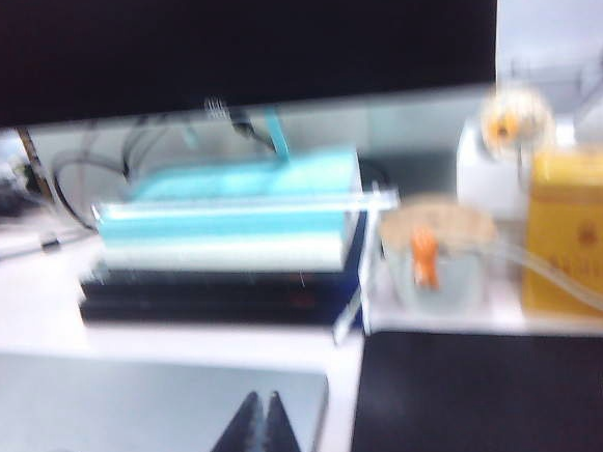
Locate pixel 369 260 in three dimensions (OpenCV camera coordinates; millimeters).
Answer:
(66, 33, 452)

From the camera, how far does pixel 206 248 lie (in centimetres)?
46.9

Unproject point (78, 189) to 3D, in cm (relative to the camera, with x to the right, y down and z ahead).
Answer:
(-34.8, -5.8, 74.8)

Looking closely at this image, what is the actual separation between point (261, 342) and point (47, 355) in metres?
0.188

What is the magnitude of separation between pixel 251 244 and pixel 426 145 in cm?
30.2

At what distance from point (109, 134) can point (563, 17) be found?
617 millimetres

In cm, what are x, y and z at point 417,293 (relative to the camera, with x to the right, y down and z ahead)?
(10.3, 6.0, 41.8)

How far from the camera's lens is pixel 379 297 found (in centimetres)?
46.9

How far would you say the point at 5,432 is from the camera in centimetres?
34.9

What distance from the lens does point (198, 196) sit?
1.691ft

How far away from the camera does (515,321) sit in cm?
41.6

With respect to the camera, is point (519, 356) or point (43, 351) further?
point (43, 351)

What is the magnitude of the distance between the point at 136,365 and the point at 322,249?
0.188 metres

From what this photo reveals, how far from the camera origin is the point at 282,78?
0.446 meters

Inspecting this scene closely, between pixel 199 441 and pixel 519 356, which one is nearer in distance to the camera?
pixel 199 441

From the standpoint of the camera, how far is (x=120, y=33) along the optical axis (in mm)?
452

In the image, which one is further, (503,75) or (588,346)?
(503,75)

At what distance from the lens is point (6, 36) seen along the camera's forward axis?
47.1 cm

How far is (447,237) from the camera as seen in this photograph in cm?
39.9

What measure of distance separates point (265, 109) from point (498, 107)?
0.221m

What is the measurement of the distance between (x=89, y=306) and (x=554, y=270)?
1.434 ft

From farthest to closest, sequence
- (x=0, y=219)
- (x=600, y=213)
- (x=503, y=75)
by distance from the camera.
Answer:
(x=0, y=219) → (x=503, y=75) → (x=600, y=213)

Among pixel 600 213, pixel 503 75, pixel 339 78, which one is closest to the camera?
pixel 600 213
